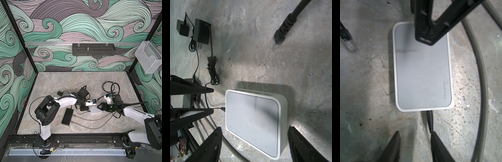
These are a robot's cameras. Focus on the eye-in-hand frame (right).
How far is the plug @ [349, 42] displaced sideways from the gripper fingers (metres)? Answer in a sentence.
The side-to-side move that centers the gripper on the plug @ [349, 42] is 0.091 metres to the left.
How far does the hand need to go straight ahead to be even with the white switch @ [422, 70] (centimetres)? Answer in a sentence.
The white switch @ [422, 70] lies ahead of the gripper tips, along the gripper axis, by 4.4 centimetres.
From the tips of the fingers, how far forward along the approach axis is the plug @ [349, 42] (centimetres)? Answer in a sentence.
Ignoring sideways offset, the plug @ [349, 42] is ahead of the fingertips along the tool axis by 7.8 centimetres.
